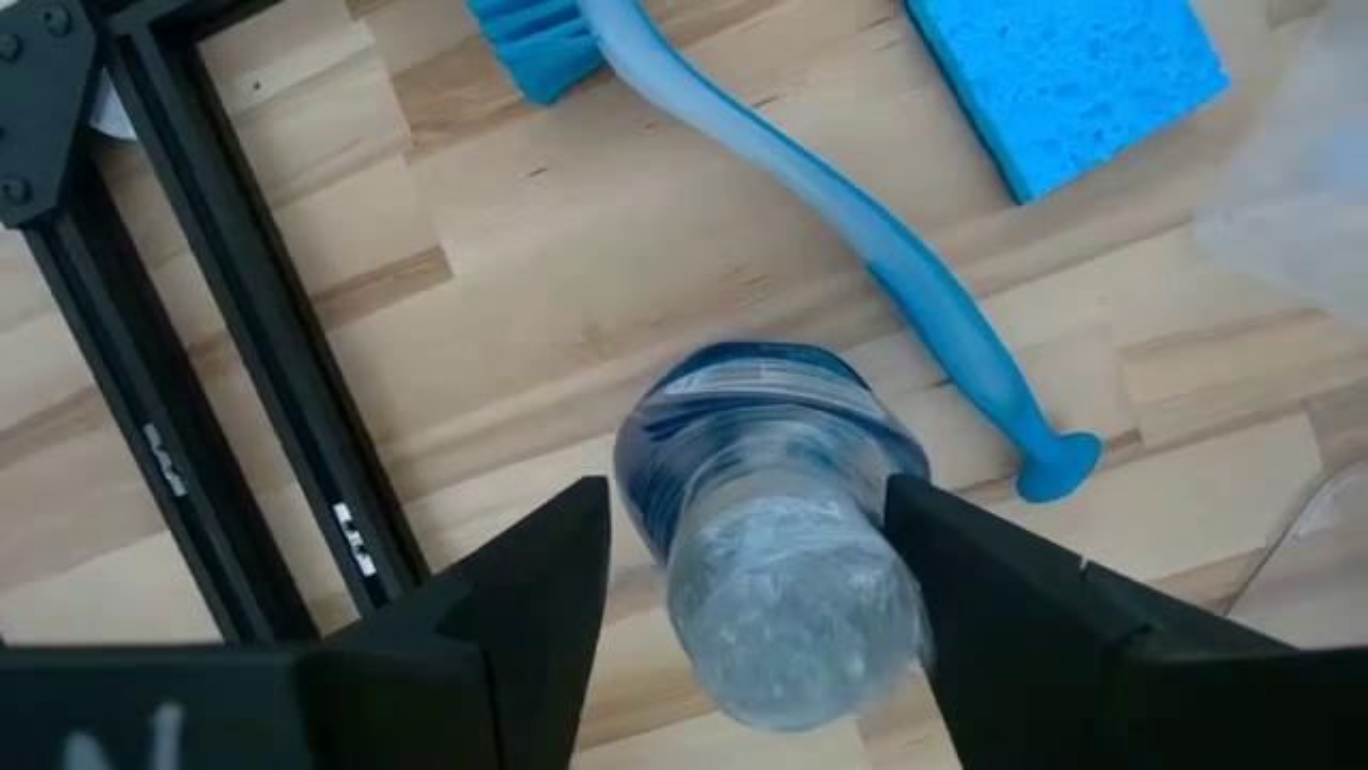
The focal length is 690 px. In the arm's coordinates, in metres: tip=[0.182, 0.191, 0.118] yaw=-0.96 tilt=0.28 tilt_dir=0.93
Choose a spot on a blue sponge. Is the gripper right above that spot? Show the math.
Blue sponge: at (1076, 73)
Going straight down, the gripper lands at: (753, 512)
Offset right in the picture ≈ 0.094 m
Offset up in the picture ≈ 0.105 m
Picture right, in the arm's axes = (cos(yaw), sin(yaw)) = (cos(-0.96), sin(-0.96)) = (0.574, -0.819)
Picture up, in the arm's axes = (-sin(yaw), cos(yaw)) = (0.819, 0.574)
Move = offset right × picture right + offset up × picture up = 0.094 × (0.574, -0.819) + 0.105 × (0.819, 0.574) = (0.140, -0.017) m
Target = tip + move = (0.182, 0.191) + (0.140, -0.017) = (0.322, 0.174) m
Length of the move = √(0.140² + (-0.017)²) = 0.141 m
Lined up (within 0.02 m)? 0.141 ≥ 0.02, so no
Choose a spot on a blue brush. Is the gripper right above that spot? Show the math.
Blue brush: at (552, 35)
Going straight down, the gripper lands at: (753, 512)
Offset right in the picture ≈ -0.059 m
Offset up in the picture ≈ 0.117 m
Picture right, in the arm's axes = (cos(yaw), sin(yaw)) = (cos(-0.96), sin(-0.96)) = (0.574, -0.819)
Picture up, in the arm's axes = (-sin(yaw), cos(yaw)) = (0.819, 0.574)
Move = offset right × picture right + offset up × picture up = -0.059 × (0.574, -0.819) + 0.117 × (0.819, 0.574) = (0.062, 0.115) m
Target = tip + move = (0.182, 0.191) + (0.062, 0.115) = (0.244, 0.306) m
Length of the move = √(0.062² + 0.115²) = 0.131 m
Lined up (within 0.02 m)? 0.131 ≥ 0.02, so no
